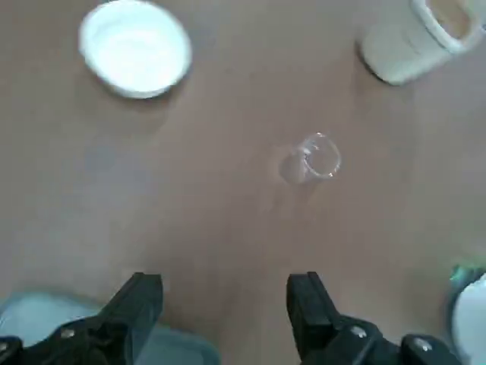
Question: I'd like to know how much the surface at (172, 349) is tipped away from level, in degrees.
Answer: 2°.

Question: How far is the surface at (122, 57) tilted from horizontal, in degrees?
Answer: 6°.

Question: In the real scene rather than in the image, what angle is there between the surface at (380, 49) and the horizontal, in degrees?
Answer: 86°.

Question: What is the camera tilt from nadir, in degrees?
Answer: 23°.

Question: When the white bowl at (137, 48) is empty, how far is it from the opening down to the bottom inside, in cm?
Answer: 3.8 cm.

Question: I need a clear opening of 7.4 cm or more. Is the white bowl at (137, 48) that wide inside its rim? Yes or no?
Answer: Yes.

